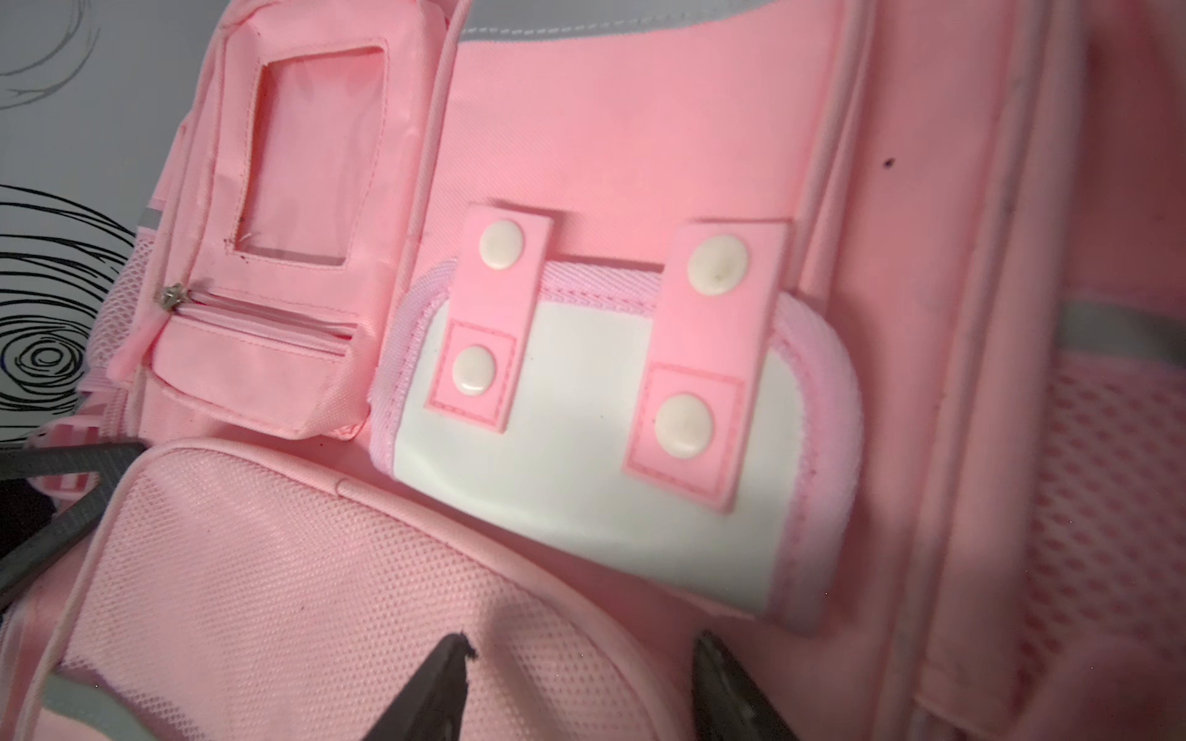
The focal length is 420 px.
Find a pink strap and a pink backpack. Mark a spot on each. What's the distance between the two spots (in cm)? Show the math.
Pink strap: pixel (710, 333), depth: about 8.6 cm
Pink backpack: pixel (619, 328), depth: about 9.4 cm
Offset in the image plane: about 1.8 cm
Depth offset = 9.4 - 8.6 = 0.8 cm
Distance = sqrt(offset in the image plane^2 + depth offset^2) = sqrt(1.8^2 + 0.8^2) = 2.0 cm
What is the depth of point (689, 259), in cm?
8.9
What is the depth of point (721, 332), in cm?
8.5
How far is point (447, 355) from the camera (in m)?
0.11
